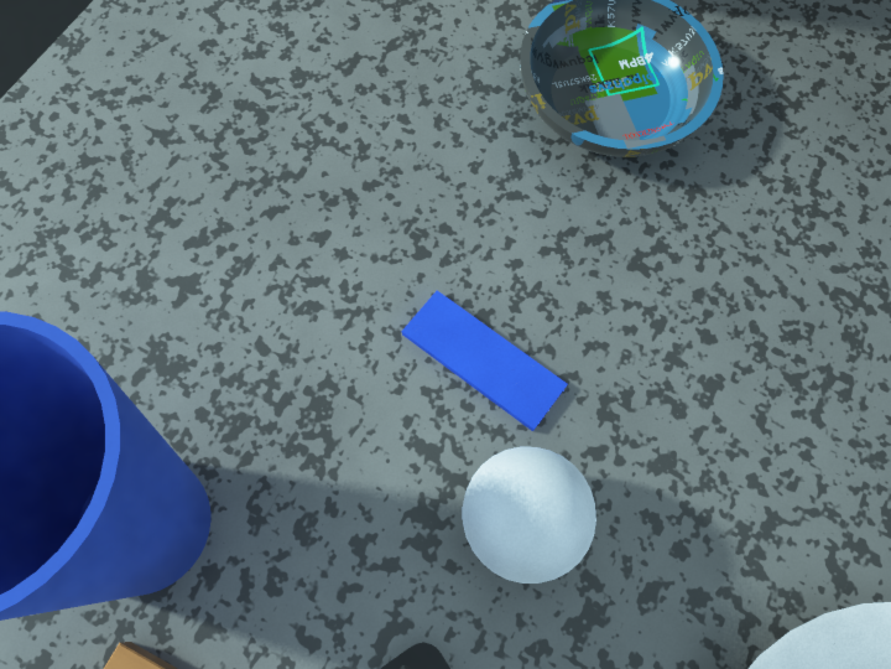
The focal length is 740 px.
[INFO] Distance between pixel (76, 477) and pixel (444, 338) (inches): 5.3 inches
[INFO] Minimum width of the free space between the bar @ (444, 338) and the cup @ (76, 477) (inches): 3.5 inches
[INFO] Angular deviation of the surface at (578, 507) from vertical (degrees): 52 degrees
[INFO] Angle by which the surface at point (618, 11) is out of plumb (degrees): 28 degrees
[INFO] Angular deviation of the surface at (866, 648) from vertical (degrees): 67 degrees
